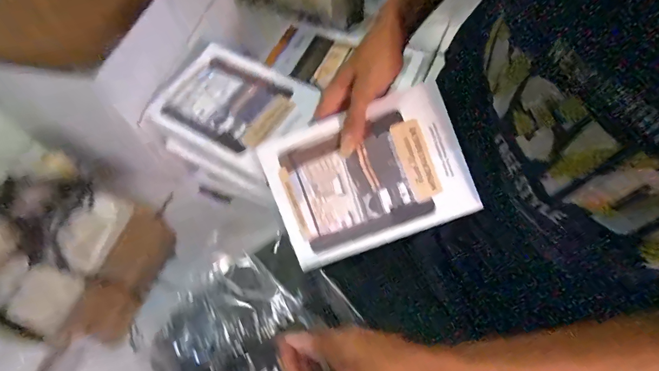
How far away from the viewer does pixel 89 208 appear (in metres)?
0.442

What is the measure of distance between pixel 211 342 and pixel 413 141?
0.298 meters

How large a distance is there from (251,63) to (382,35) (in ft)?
0.678

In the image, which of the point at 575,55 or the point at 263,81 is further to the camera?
the point at 263,81

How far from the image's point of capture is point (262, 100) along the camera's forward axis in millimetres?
476

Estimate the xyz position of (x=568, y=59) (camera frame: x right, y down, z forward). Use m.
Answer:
(0.253, -0.133, 0.391)

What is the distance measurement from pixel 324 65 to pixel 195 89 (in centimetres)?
30.5

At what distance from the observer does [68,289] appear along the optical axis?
404 mm

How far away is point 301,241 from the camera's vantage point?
1.308 ft

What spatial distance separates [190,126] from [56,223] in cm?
18.7

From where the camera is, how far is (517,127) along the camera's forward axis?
0.415 meters

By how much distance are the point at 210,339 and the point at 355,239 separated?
0.605ft

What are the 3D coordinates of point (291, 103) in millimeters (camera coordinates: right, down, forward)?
(-48, -105, 470)

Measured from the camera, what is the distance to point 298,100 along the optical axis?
465mm

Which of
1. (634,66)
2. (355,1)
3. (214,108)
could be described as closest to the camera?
(634,66)

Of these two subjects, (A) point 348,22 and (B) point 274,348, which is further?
(A) point 348,22

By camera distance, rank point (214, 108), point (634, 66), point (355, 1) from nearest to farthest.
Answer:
point (634, 66)
point (214, 108)
point (355, 1)

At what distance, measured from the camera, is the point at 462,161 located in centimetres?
38.2

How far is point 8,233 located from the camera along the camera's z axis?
1.309 ft

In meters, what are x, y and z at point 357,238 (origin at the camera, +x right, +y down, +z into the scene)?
(0.030, 0.056, 0.390)

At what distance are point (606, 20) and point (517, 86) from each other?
9.6cm

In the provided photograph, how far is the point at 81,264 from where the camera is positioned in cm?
41.8

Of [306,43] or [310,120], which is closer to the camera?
[310,120]
